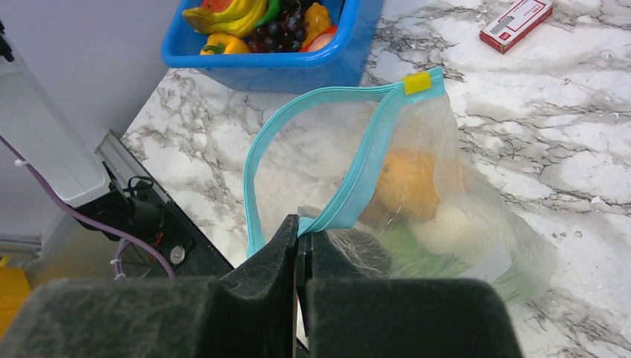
- sideways move to the small red-and-white box located at (516, 24) (cm): 24.3 right
- TCP to the small red-and-white box located at (516, 24) along tool axis (cm): 29.6
